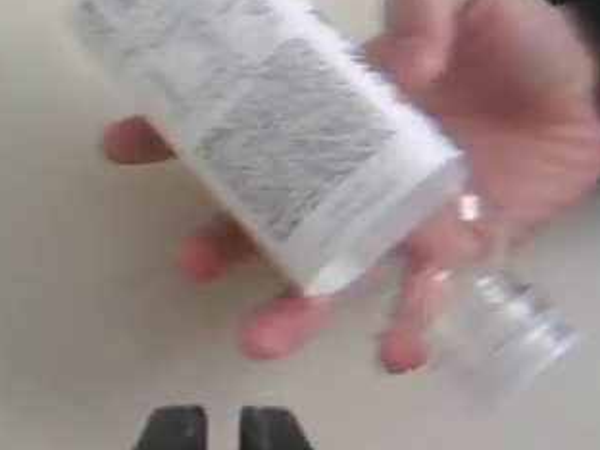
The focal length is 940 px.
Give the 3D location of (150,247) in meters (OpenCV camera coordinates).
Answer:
(-0.059, 0.009, 0.368)

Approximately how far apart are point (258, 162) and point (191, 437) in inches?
4.74

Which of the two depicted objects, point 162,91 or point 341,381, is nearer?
point 162,91

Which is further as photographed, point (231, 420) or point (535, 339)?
point (231, 420)

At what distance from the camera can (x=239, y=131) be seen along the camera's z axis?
0.219m

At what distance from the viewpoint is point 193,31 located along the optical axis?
8.48 inches

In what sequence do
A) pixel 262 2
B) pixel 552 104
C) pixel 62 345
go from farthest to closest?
1. pixel 62 345
2. pixel 552 104
3. pixel 262 2

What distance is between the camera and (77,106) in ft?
1.213

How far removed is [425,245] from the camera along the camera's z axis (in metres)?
0.249

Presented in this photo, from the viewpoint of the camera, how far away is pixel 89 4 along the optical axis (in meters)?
0.225

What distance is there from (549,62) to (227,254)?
116 millimetres

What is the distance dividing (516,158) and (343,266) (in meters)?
0.118

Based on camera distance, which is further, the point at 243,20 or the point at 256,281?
the point at 256,281

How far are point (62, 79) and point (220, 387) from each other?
0.136 meters

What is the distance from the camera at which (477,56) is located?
0.299 m

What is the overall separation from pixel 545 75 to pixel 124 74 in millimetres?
142

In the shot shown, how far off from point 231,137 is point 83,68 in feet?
0.569

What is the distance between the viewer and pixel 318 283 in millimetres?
226

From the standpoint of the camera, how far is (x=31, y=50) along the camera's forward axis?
14.50 inches

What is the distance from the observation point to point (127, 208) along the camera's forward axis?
36.8cm

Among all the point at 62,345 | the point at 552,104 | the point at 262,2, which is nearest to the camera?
the point at 262,2

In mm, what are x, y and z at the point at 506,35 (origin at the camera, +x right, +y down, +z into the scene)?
(62, -57, 293)

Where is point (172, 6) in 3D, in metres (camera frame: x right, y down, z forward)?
(-0.029, -0.050, 0.216)
